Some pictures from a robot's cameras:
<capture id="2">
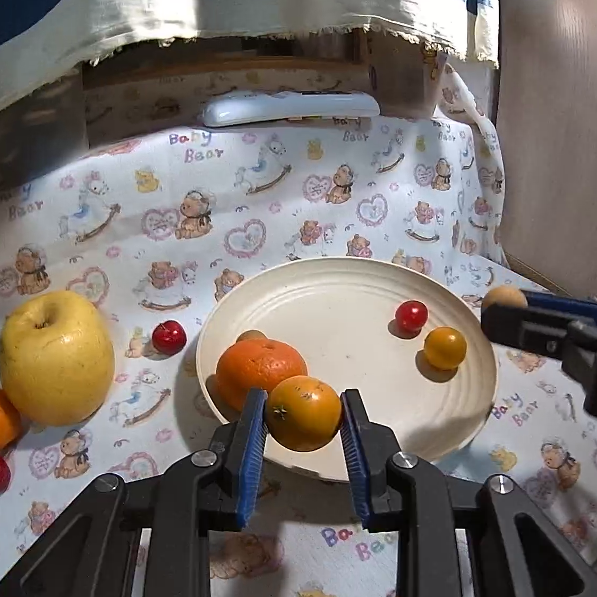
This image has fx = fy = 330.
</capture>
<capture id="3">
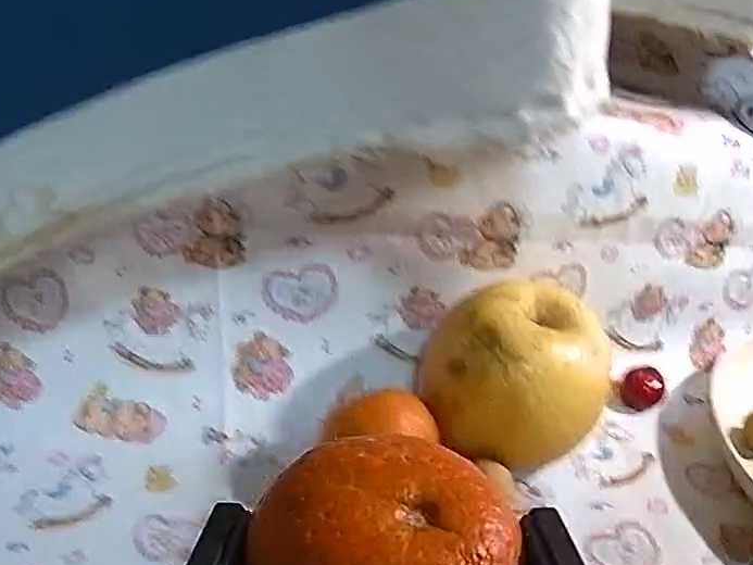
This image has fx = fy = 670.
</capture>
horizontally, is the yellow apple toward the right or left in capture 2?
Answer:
Left
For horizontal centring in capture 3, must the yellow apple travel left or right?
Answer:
Left
